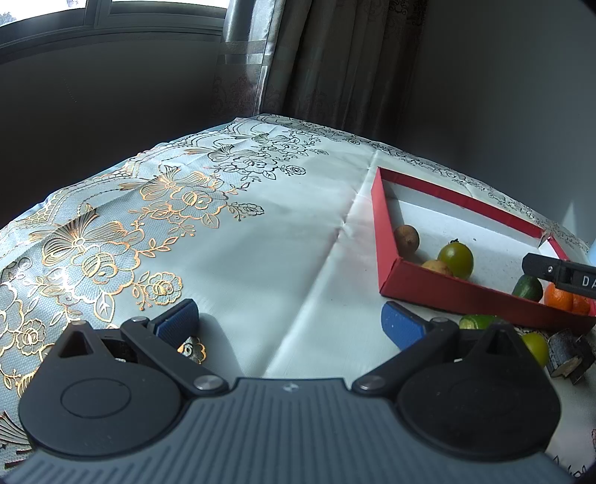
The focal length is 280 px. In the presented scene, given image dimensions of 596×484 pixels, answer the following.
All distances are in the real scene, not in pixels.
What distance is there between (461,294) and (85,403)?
0.21m

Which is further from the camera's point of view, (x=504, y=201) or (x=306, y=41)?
(x=306, y=41)

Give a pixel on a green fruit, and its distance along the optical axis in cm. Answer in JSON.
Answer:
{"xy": [479, 321], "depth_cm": 14.2}

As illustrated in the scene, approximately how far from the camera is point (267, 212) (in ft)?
0.84

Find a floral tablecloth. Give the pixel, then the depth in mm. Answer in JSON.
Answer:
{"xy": [223, 239], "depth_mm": 214}

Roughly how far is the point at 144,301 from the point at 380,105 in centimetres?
121.7

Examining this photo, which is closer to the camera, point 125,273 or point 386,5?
point 125,273

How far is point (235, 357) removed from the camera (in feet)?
0.44

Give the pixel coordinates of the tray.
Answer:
(387, 239)

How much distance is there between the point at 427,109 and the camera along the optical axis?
1.08 meters

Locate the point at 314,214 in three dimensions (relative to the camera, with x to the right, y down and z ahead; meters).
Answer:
(0.023, -0.021, 0.270)

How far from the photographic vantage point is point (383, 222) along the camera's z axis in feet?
0.73

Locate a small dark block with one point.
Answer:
(568,356)

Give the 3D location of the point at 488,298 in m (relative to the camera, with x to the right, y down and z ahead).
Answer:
(0.148, 0.047, 0.166)

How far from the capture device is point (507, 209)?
0.45m

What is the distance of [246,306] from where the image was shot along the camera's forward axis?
0.537 feet

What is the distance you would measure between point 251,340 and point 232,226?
0.11 metres

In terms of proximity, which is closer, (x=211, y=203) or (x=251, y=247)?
(x=251, y=247)

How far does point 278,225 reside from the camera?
242mm

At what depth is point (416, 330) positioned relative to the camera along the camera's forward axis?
10.4cm

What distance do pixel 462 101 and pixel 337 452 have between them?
1.34 m
